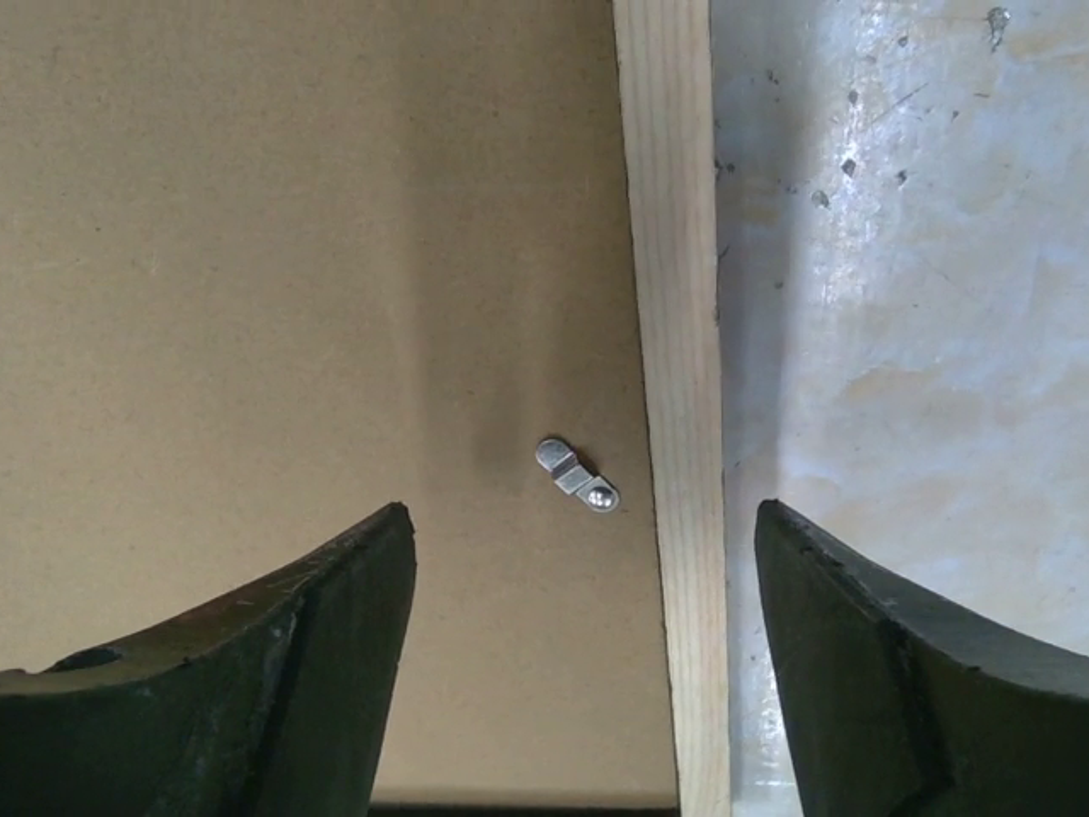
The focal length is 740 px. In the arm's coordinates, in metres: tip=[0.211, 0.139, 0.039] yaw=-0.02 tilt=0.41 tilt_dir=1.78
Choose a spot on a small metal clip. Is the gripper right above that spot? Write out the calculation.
Small metal clip: at (581, 484)
Spot straight below the gripper: (597, 454)
Gap right in the picture ≈ -0.004 m
Gap up in the picture ≈ -0.009 m
Picture right, in the arm's axes = (cos(yaw), sin(yaw)) = (cos(-0.02), sin(-0.02)) = (1.000, -0.020)
Picture up, in the arm's axes = (-sin(yaw), cos(yaw)) = (0.020, 1.000)
Move = gap right × picture right + gap up × picture up = -0.004 × (1.000, -0.020) + (-0.009) × (0.020, 1.000) = (-0.004, -0.009) m
Target = tip + move = (0.211, 0.139) + (-0.004, -0.009) = (0.207, 0.130) m
Distance to move = √((-0.004)² + (-0.009)²) = 0.010 m
Lined up (within 0.02 m)? 0.010 < 0.02, so yes
